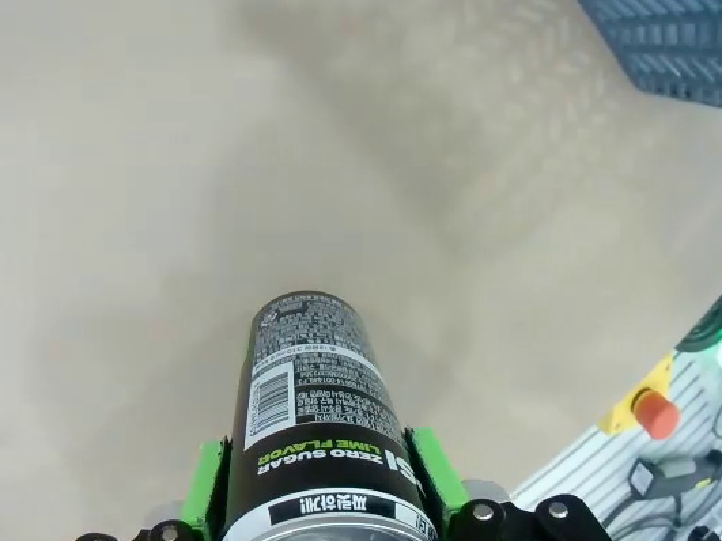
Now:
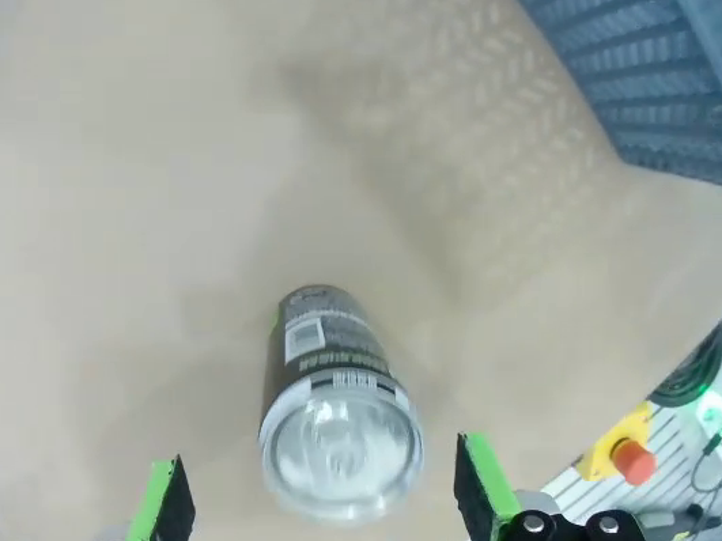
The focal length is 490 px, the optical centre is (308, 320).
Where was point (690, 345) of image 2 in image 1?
[715, 290]
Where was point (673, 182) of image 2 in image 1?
[691, 111]
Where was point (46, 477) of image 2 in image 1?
[29, 480]
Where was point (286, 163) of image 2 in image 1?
[248, 109]
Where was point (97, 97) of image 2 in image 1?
[29, 61]
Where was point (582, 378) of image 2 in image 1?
[603, 331]
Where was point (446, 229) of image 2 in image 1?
[442, 171]
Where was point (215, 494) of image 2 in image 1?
hidden
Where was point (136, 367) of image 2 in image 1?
[105, 356]
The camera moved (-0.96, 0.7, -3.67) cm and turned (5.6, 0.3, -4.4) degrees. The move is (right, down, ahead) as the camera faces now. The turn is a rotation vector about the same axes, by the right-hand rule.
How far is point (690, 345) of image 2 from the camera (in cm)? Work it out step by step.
Match in image 1: (715, 290)
Lens distortion: too large to triangulate
Depth ≈ 30.4 cm
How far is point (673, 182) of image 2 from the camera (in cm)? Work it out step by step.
Match in image 1: (691, 111)
Lens distortion: too large to triangulate
Depth ≈ 26.6 cm
